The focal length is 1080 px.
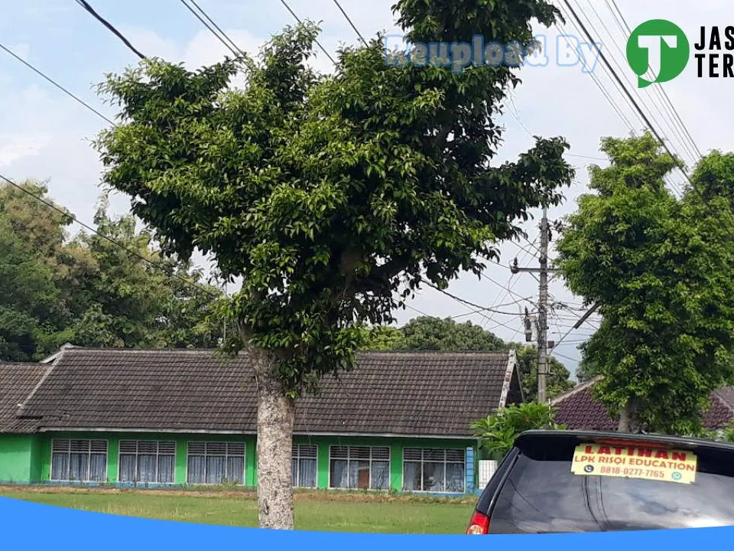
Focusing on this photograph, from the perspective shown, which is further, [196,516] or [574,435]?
[196,516]

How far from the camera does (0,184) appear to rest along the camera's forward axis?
43470 millimetres

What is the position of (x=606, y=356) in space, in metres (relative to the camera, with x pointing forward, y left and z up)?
(27.67, -6.11, -2.06)

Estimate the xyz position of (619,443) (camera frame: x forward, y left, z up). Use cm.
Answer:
(459, -107, -71)

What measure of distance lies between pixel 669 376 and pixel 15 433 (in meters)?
17.7

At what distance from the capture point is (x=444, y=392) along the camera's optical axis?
30597 mm

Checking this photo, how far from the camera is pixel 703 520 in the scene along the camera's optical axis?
4.36m

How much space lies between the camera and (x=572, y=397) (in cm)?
3620

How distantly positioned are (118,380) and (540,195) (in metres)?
21.9

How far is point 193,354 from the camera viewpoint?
33.6m

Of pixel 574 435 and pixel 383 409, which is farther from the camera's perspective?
pixel 383 409

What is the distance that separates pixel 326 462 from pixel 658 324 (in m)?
9.70

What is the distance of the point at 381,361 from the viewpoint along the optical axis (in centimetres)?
3281

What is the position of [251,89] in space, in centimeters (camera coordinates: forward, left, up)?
(1214, 130, 210)

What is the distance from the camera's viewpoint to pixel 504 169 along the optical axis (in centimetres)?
1254

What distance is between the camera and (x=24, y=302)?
38.9 meters

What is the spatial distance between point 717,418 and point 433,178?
24.8 metres

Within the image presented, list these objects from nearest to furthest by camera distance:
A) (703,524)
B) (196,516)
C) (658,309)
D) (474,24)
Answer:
(703,524), (474,24), (196,516), (658,309)

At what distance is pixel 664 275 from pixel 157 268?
21.4m

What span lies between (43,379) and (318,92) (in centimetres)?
2298

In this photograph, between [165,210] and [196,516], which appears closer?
[165,210]

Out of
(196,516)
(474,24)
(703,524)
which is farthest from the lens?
(196,516)

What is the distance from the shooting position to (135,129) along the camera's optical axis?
12222mm
